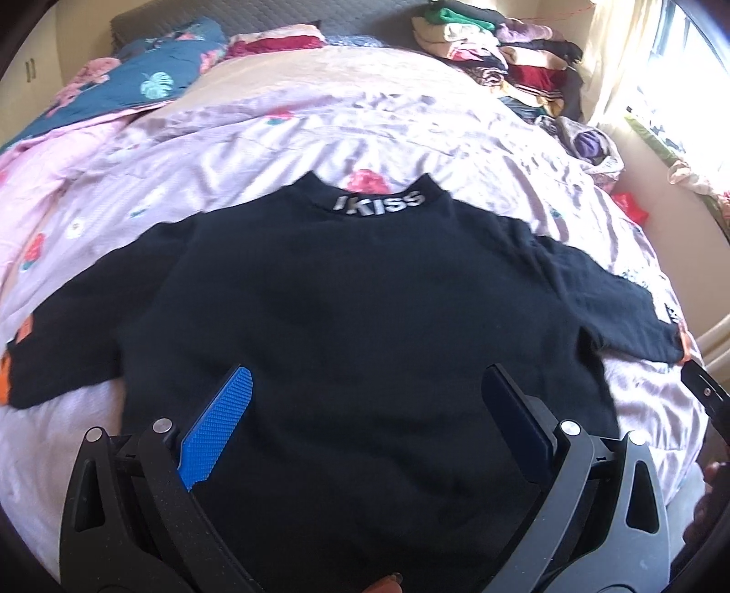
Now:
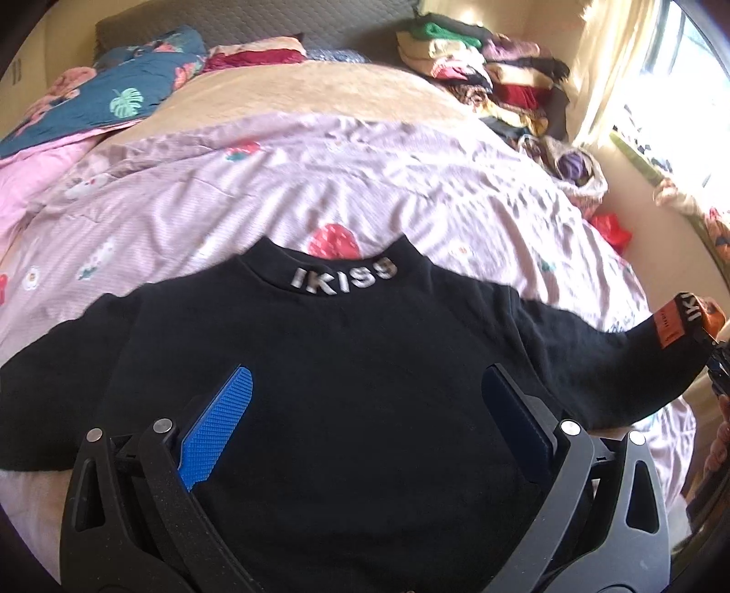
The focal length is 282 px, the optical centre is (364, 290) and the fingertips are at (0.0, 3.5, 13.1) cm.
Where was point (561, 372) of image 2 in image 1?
[576, 294]
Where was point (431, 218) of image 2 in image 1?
[451, 169]
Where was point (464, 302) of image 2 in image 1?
[483, 228]
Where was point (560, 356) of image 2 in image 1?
[574, 279]
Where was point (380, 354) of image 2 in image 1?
[412, 260]
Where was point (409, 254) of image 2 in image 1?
[433, 188]
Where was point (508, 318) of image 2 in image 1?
[523, 242]
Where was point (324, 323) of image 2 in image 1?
[363, 238]
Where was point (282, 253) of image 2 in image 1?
[326, 185]
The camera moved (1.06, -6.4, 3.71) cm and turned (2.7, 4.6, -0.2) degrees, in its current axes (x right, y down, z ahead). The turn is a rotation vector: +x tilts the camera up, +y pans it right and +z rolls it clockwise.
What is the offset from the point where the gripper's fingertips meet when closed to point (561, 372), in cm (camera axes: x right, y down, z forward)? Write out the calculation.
In image 1: (576, 294)
Lens distortion: too large to triangulate
Depth ≈ 22.0 cm
Right of the camera ≈ 19.6 cm
Down from the camera ≈ 8.1 cm
From the fingertips = (right, down, depth) − fingertips = (19.6, 8.1, 22.0) − (0.0, 3.5, 13.1) = (19.6, 4.6, 8.9) cm
Between the fingers? no
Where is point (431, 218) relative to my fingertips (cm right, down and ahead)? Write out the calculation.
In image 1: (451, 169)
Lens distortion: too large to triangulate
Depth ≈ 34.0 cm
Right of the camera ≈ 8.4 cm
Down from the camera ≈ -9.1 cm
From the fingertips = (right, down, depth) − fingertips = (8.4, -9.1, 34.0) − (0.0, 3.5, 13.1) = (8.4, -12.6, 20.9) cm
Between the fingers? no
